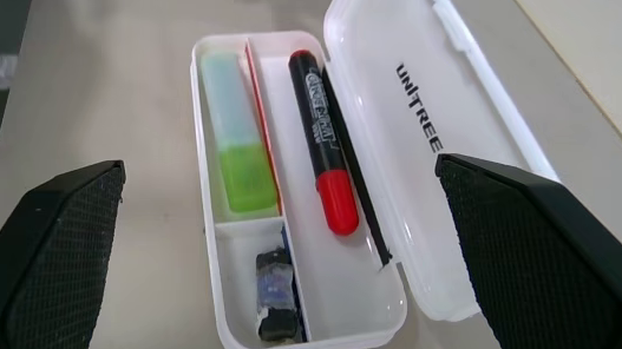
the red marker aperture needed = 18 mm
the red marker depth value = 253 mm
